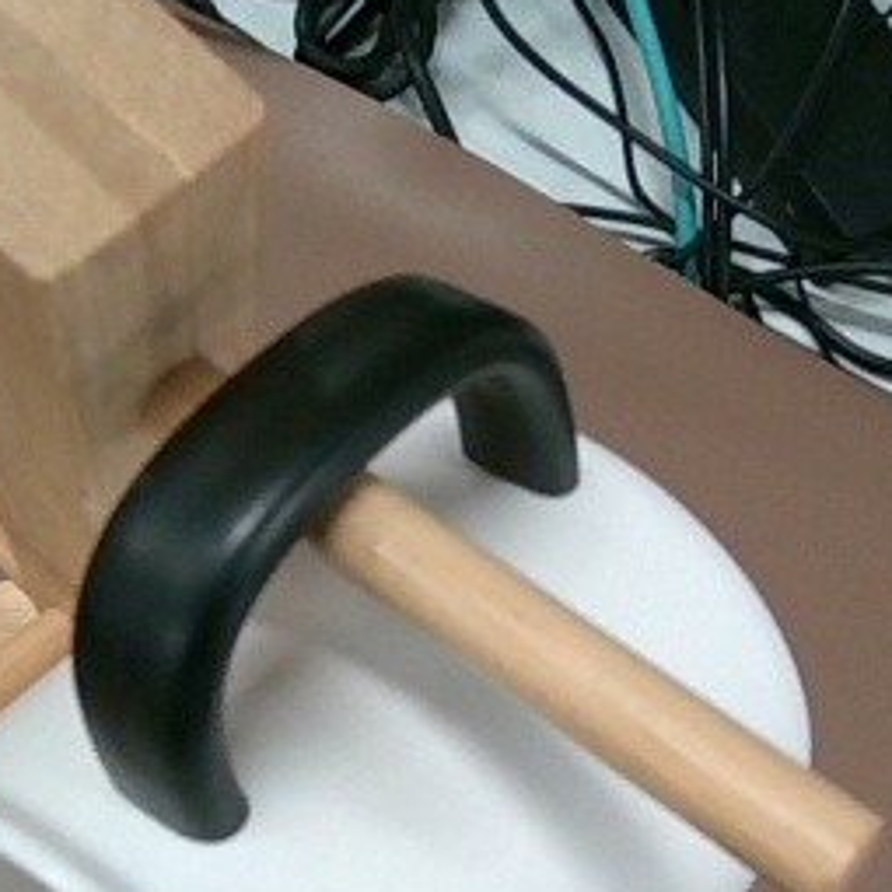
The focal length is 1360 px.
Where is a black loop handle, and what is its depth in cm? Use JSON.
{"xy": [288, 432], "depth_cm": 11.6}
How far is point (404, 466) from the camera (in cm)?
15.8
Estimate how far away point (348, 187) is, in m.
0.49
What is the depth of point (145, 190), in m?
0.10
